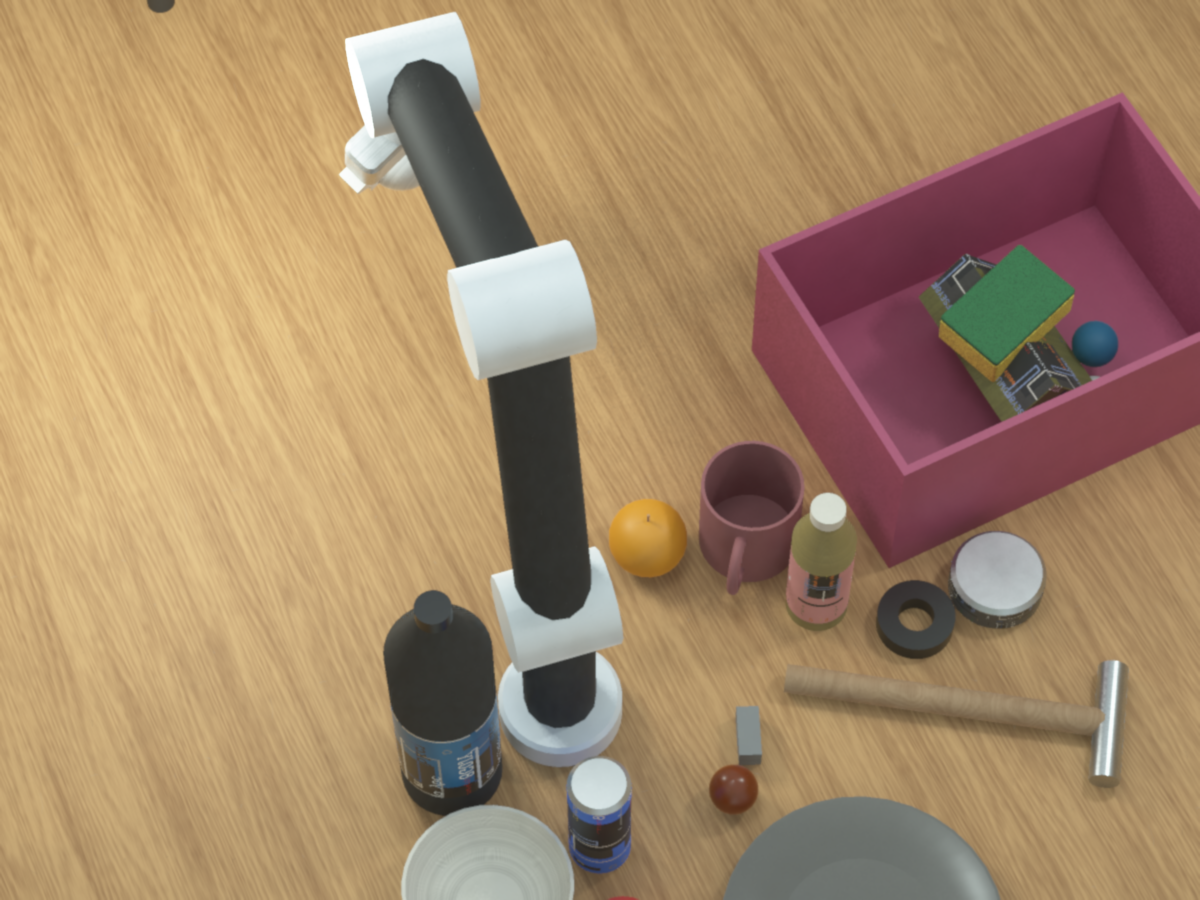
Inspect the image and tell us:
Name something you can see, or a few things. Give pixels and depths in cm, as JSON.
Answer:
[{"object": "sponge", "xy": [1006, 312], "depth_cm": 268.0}, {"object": "ball", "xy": [733, 789], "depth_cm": 255.1}]

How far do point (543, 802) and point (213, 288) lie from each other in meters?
0.618

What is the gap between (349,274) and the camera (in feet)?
9.396

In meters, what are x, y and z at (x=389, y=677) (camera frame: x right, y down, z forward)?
(-0.168, 0.182, 2.397)

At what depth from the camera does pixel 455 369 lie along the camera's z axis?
2810 millimetres

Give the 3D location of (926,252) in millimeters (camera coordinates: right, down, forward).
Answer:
(306, -185, 2809)

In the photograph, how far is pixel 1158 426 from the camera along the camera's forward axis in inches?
107.60

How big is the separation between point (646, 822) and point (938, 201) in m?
0.630

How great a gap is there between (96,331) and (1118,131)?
97.5cm

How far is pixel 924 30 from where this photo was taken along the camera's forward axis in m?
3.006

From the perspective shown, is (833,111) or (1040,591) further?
(833,111)

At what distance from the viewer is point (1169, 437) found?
2767 mm

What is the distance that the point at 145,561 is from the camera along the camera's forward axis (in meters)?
2.711

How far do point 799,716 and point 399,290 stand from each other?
1.892ft

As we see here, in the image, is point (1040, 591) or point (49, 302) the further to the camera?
point (49, 302)

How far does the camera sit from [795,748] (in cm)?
261.5

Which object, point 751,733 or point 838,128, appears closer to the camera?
point 751,733

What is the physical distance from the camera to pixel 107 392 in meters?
2.800
